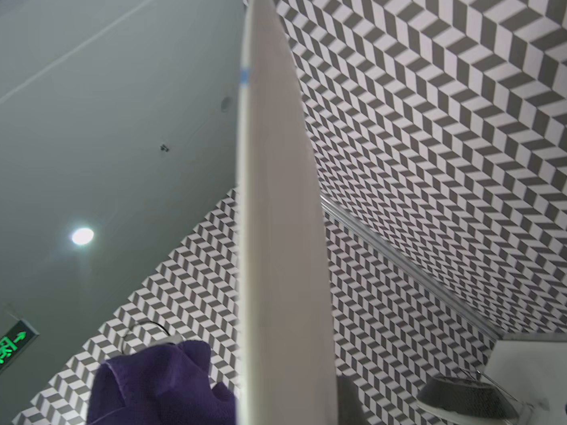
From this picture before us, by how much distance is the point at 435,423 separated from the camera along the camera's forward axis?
642mm

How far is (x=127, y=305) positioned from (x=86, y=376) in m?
0.179

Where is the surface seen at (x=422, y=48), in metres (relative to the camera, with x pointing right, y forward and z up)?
(0.191, 0.367, 0.207)

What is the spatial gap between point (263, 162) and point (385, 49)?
436 mm

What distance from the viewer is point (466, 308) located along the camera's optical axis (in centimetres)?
72.3

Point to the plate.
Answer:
(275, 230)

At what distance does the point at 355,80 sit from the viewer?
0.488 meters

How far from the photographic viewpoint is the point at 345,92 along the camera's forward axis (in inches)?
20.53

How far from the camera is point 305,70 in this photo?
55.2 cm

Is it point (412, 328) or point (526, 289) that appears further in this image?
point (412, 328)

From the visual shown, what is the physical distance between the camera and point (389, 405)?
66.7cm

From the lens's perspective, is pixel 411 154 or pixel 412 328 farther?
pixel 412 328

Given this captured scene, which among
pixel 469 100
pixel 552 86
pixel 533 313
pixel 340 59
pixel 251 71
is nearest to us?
pixel 251 71

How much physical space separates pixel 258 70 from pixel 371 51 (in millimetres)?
435

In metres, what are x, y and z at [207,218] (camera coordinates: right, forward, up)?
(-0.229, 0.848, -0.020)

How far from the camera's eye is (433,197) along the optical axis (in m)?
0.539

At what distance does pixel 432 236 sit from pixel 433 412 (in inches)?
13.81

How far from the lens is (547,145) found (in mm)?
334
